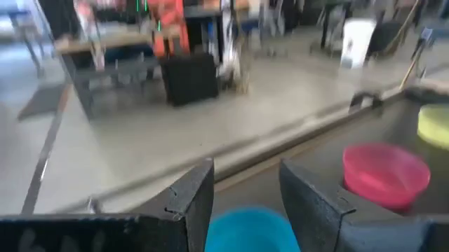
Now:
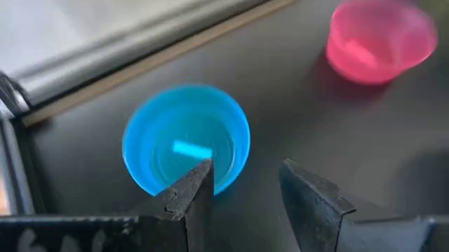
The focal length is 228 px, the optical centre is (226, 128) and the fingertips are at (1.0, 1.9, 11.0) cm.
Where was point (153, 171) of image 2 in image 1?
out of view
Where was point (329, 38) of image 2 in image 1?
[345, 170]
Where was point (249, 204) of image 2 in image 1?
out of view
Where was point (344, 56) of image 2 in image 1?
[359, 182]
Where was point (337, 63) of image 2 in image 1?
[354, 187]
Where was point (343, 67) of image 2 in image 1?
[359, 190]
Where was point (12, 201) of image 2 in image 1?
out of view
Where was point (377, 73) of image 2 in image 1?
[392, 195]
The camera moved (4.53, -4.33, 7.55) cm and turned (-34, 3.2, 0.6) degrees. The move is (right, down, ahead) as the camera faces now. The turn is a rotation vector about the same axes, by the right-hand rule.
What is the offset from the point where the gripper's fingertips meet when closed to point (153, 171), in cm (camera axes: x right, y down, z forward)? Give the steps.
Same point in image 1: out of view, so can't triangulate
Depth: about 23.5 cm
Right of the camera = (x - centre x) * depth / focal length = (153 - 226) * 23.5 / 228 = -7.5 cm
Down from the camera = (y - centre y) * depth / focal length = (171 - 128) * 23.5 / 228 = 4.4 cm
From the fingertips = (right, down, depth) - fingertips = (-7.5, 4.4, 23.5) - (1.0, 1.9, 11.0) = (-8.5, 2.5, 12.5) cm
Would closing now pinch that exact spot? no
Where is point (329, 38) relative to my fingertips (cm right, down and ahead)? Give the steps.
Same point in image 1: (345, 170)
Lens distortion: small, but the point shifts too little to triangulate reliably
Depth: about 28.5 cm
Right of the camera: about 13.0 cm
Down from the camera: about -11.4 cm
From the fingertips = (right, down, depth) - fingertips = (13.0, -11.4, 28.5) - (1.0, 1.9, 11.0) = (12.0, -13.3, 17.5) cm
Would closing now pinch that exact spot? no
